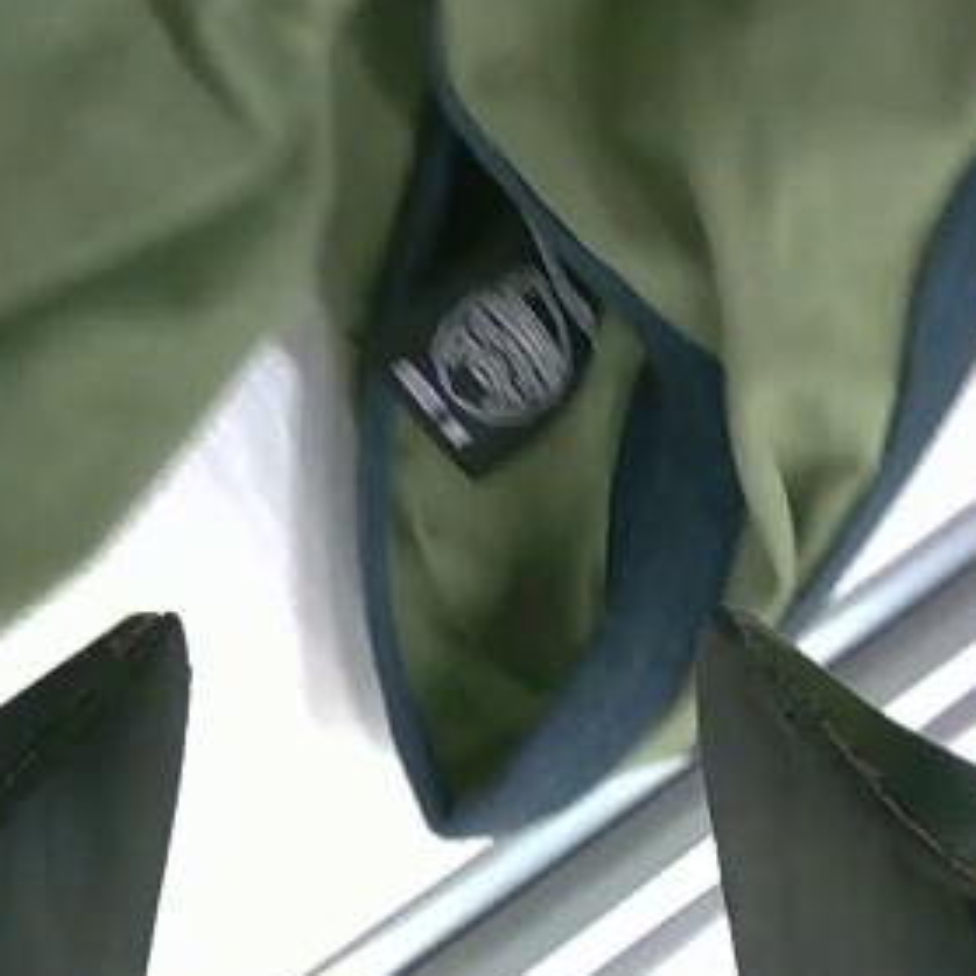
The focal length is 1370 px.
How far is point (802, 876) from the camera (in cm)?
10.6
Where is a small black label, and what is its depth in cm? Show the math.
Position in the image: (491, 358)
Edge pixels: (439, 288), (559, 416)
Size in the image = sqrt((559 - 439)^2 + (416 - 288)^2) = 175 px
Physical size ≈ 3.0 cm
Distance = focal length * physical size / size in the image = 1370 * 3.0 / 175 = 23.5 cm
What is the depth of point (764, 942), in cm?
11.8
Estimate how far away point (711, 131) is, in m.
0.183
